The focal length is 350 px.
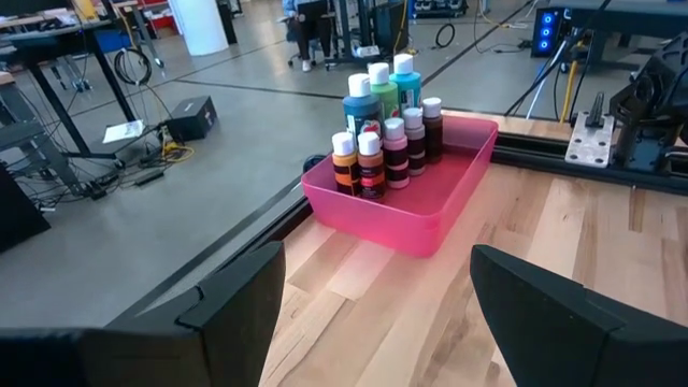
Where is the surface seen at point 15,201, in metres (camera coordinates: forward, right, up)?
(1.950, -1.876, -0.028)

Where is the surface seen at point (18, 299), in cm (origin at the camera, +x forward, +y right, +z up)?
(164.7, -156.7, -49.1)

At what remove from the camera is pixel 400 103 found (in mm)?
514

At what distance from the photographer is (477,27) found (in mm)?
4920

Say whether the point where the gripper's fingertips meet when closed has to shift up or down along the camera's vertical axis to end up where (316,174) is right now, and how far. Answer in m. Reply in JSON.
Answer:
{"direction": "up", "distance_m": 0.048}

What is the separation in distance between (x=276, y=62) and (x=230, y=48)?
1.45 metres

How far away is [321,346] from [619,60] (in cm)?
400.3

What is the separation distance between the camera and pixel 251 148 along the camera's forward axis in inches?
106.16

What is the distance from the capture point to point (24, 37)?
220.6 cm

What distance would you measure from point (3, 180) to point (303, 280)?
2373mm

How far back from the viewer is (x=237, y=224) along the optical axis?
192.3 centimetres

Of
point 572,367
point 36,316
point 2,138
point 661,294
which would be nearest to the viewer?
point 572,367

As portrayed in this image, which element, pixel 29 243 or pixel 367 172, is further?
pixel 29 243

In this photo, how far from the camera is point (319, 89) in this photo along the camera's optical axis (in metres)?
3.63

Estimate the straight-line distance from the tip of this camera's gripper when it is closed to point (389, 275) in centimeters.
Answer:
28.1

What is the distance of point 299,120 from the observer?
9.919 ft

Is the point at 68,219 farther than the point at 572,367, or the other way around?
the point at 68,219

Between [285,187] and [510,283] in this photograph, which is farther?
[285,187]

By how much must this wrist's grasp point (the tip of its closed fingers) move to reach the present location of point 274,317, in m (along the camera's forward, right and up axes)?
(-0.014, -0.030, -0.014)

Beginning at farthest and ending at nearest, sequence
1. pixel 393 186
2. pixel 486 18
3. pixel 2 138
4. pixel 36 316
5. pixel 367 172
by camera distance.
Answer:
pixel 486 18 → pixel 2 138 → pixel 36 316 → pixel 393 186 → pixel 367 172

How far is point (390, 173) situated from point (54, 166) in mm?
2711

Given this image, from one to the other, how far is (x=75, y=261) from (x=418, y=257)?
2.11m

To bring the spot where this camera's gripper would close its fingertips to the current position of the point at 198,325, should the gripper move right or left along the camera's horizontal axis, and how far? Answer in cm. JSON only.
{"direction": "left", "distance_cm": 3.6}

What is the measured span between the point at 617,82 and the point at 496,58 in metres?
1.29

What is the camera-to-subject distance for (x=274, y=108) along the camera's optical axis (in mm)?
3349

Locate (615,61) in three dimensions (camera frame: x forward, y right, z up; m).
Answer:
(3.116, 2.428, 1.221)

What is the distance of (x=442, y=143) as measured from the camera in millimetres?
566
